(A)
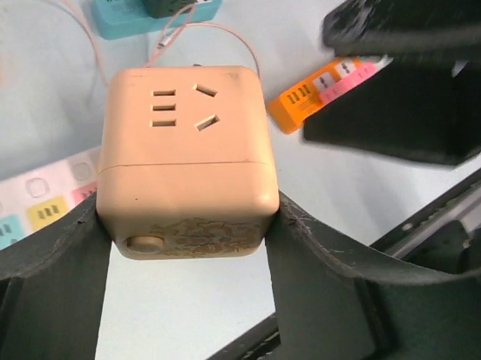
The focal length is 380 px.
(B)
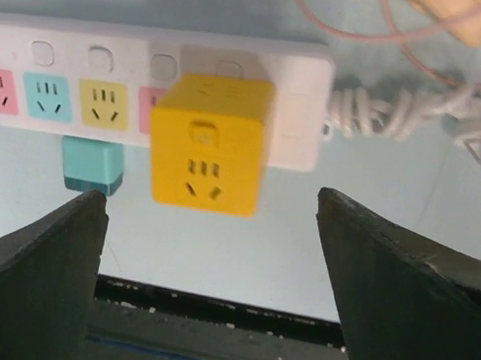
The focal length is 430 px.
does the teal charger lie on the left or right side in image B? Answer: left
